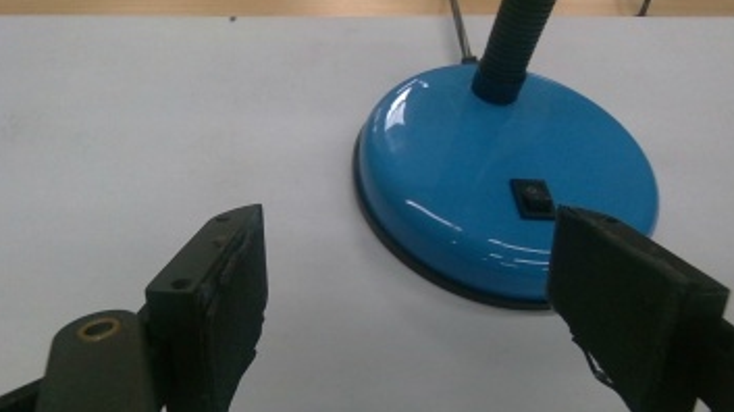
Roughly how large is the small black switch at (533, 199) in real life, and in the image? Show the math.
Real span ≈ 1.5 cm
Opposite edges: (516, 199), (552, 199)
Apparent span = 552 - 516 = 36 px
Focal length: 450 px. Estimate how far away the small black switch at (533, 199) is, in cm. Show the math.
Distance from the camera = focal length * real span / apparent span = 450 * 1.5 / 36 = 18.8 cm
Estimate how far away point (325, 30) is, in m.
0.30
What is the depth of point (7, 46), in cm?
26.0
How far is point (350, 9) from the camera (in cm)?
33.4
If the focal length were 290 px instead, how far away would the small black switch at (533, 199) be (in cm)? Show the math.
Distance from the camera = focal length * real span / apparent span = 290 * 1.5 / 36 = 12.1 cm
